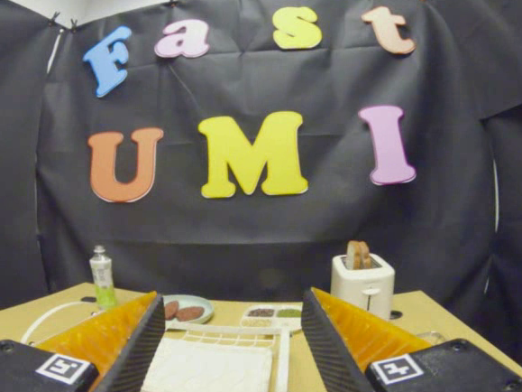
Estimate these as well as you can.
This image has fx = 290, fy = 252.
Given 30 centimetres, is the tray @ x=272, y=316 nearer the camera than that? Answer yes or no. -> No.
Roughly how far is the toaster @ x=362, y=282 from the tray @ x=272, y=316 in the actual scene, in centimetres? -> 26.3
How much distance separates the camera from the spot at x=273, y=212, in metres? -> 0.905
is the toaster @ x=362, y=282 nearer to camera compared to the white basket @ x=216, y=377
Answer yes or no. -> No.
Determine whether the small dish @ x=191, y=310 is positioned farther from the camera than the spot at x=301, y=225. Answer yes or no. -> No.
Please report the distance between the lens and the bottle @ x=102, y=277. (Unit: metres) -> 0.639
